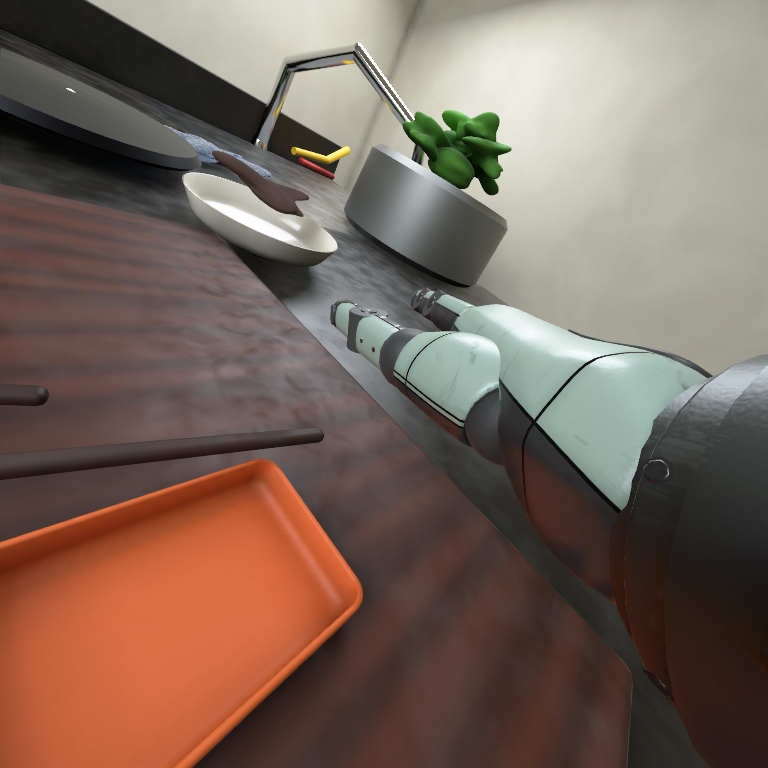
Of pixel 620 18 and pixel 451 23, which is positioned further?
pixel 451 23

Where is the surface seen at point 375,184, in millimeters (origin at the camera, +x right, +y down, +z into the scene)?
(-25, -584, 1018)

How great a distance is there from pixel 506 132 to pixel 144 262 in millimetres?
2051

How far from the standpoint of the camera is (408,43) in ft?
6.706

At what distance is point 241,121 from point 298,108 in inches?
26.77

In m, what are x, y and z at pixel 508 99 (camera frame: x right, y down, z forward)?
(0.628, -1.435, 1.755)

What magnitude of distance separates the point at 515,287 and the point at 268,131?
1362 millimetres

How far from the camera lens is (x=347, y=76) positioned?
78.09 inches

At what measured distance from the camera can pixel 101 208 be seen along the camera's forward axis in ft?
1.214

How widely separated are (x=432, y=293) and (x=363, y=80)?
2.560 meters

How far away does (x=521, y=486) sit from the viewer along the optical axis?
0.238ft

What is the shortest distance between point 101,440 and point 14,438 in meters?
0.032

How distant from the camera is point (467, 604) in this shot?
20.6 cm

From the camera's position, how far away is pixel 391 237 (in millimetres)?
1019

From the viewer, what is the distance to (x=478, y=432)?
0.088m

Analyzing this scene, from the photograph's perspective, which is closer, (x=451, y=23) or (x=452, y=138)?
(x=452, y=138)

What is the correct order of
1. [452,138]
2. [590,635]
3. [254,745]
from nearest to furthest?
[254,745], [590,635], [452,138]

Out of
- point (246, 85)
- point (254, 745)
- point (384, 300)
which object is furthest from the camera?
point (246, 85)

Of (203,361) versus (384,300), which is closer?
(203,361)

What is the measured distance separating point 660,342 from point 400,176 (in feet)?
4.376

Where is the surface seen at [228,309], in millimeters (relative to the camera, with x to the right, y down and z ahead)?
(-149, -71, 334)

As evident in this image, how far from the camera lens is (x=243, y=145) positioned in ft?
4.439

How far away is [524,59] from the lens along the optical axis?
1690 millimetres
